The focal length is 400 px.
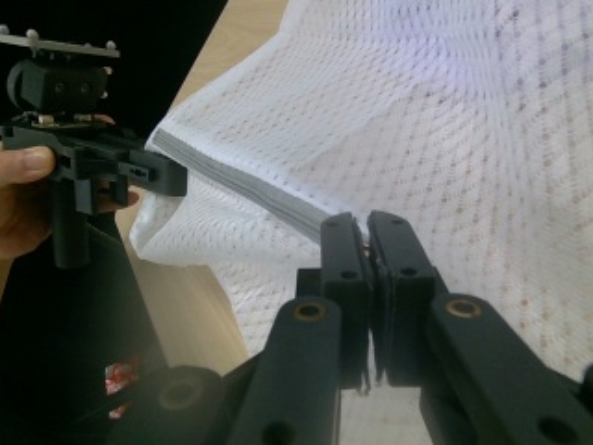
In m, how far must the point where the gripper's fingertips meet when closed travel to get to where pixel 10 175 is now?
0.19

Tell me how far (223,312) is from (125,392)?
1.43m

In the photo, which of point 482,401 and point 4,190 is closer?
point 482,401

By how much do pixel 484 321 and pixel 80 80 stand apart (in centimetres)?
25.5

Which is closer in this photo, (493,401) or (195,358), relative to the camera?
(493,401)

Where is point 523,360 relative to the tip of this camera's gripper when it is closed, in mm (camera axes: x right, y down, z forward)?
(14, 12, -59)

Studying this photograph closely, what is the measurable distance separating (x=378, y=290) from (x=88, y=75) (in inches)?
9.22

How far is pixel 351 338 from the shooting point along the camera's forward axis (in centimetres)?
7.7

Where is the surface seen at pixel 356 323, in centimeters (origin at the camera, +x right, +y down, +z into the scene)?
(1.2, 1.9, 7.7)

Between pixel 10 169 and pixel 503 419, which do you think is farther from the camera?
pixel 10 169

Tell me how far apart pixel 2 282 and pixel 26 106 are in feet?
0.44

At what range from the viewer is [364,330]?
7.7cm

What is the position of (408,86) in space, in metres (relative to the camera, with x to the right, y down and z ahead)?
(0.054, -0.066, 0.191)

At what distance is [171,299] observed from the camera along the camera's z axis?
12.24 inches

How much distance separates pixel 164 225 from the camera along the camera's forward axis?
21.7 cm

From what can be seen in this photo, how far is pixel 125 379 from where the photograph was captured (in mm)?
1550

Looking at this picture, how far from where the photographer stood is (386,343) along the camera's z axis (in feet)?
0.26

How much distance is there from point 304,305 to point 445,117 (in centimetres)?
13.4

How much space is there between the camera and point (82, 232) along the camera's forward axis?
0.880ft

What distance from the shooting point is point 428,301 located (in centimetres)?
7.3

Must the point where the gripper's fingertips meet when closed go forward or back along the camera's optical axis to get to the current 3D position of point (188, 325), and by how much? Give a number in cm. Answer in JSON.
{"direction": "forward", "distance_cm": 16.8}

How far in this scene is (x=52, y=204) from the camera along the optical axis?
0.843ft

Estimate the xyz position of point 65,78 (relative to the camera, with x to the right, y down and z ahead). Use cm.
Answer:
(-12.7, -7.9, 23.1)

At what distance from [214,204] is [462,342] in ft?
0.51
